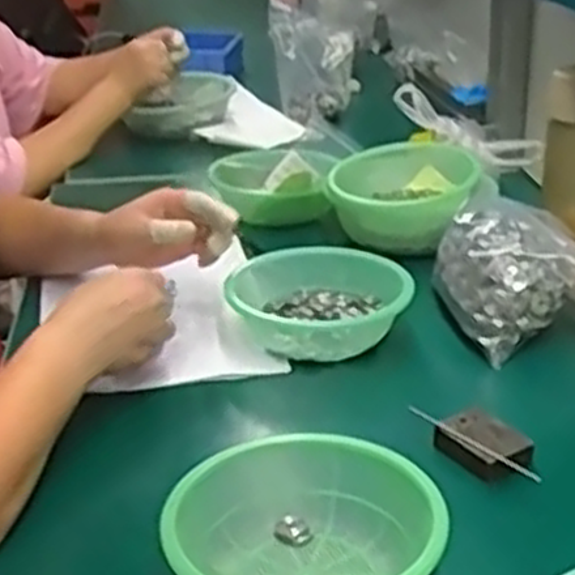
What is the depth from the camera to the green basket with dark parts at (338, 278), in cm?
91.1
